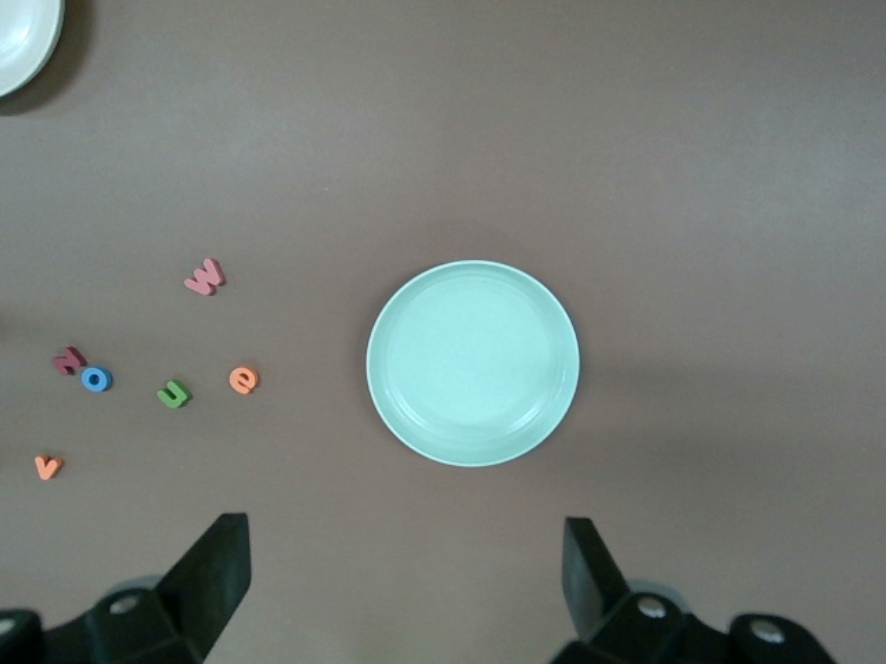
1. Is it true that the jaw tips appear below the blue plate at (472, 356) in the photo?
yes
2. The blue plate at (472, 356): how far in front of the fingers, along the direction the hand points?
~35.5 centimeters
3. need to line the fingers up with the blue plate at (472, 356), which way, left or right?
right
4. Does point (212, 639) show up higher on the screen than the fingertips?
no
